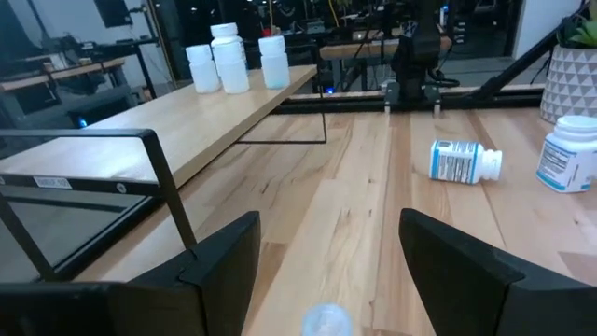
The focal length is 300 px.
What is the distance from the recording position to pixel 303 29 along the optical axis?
11.209 ft

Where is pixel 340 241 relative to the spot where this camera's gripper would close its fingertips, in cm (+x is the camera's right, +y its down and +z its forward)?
(3.3, 6.0, 23.0)

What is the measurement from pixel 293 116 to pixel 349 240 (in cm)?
48.6

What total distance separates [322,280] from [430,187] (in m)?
0.213

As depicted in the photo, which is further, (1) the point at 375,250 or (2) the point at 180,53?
(2) the point at 180,53

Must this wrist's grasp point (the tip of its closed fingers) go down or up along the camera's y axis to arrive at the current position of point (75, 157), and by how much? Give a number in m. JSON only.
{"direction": "up", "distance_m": 0.030}

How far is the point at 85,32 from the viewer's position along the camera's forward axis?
10.285 feet

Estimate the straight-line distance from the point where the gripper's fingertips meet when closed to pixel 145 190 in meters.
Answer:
0.143

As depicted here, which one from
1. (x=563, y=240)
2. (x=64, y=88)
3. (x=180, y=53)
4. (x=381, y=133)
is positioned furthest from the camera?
(x=180, y=53)

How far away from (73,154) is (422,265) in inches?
11.31

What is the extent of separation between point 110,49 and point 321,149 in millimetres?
3542

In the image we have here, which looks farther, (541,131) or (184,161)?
(541,131)

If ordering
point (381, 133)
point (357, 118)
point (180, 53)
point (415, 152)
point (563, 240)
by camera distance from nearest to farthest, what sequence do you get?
point (563, 240) → point (415, 152) → point (381, 133) → point (357, 118) → point (180, 53)

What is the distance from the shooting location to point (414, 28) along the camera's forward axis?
603 mm

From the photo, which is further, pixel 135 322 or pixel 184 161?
pixel 184 161

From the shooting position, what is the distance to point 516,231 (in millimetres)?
317

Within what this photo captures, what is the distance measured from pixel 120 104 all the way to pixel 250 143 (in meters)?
3.152

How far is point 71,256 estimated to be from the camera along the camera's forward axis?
0.339 m

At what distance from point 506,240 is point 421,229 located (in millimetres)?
286

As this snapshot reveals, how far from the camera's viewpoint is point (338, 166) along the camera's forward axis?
19.67 inches

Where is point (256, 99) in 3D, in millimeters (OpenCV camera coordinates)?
(-52, -84, 355)

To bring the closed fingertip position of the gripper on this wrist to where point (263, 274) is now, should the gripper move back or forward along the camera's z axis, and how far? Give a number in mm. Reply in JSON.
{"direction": "forward", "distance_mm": 200}

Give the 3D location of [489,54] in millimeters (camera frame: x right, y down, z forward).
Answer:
(2148, -1331, 3425)

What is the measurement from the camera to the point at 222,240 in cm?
8.0

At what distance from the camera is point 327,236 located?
0.349 metres

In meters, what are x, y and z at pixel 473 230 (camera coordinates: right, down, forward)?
(0.188, 0.065, 0.328)

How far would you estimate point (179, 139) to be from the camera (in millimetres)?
265
